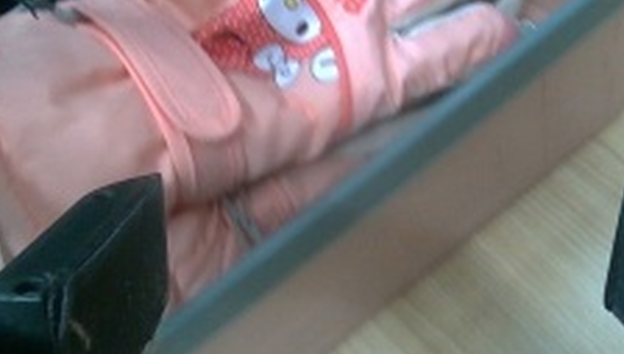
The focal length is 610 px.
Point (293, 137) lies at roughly 7.3 inches from the camera.
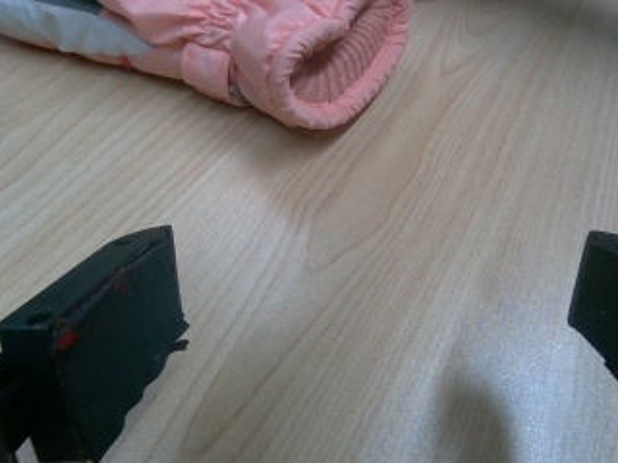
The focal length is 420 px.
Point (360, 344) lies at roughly 4.6 inches from the camera.
